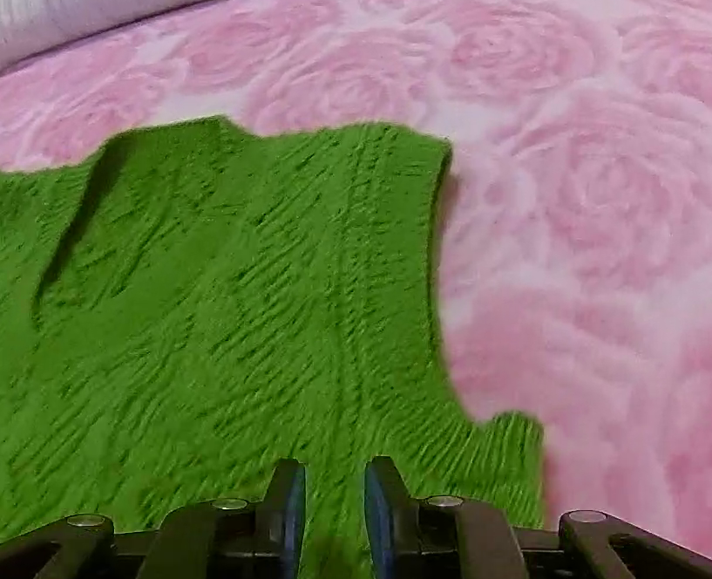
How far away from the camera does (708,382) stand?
0.204 metres

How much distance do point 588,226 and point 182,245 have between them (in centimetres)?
18.9

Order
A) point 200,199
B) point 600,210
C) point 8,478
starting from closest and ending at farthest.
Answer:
point 8,478
point 600,210
point 200,199

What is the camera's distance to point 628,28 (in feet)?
1.231

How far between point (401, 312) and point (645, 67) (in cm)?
23.0

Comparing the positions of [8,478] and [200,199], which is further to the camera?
[200,199]

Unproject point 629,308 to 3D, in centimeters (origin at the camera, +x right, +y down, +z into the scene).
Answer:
(10.5, 0.7, 23.5)

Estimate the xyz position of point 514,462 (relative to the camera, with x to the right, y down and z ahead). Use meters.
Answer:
(0.047, 0.051, 0.185)

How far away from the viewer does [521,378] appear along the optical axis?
226 millimetres

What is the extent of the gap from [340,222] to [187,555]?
8.42 inches

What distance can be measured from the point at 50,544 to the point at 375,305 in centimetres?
17.8

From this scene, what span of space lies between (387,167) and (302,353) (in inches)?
4.00

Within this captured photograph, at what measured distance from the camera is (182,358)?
25.4cm

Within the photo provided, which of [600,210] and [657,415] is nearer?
[657,415]

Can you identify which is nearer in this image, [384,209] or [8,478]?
[8,478]

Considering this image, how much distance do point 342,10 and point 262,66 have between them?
86mm

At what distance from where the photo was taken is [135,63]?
52.2 cm

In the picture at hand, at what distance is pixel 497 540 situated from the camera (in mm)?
83

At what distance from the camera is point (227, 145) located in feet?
1.153

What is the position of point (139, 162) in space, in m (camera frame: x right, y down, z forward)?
(-0.128, -0.076, 0.368)

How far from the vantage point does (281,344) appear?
0.245 metres

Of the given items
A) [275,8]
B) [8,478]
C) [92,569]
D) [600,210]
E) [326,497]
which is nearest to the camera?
[92,569]

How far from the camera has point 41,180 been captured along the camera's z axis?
37.7 centimetres
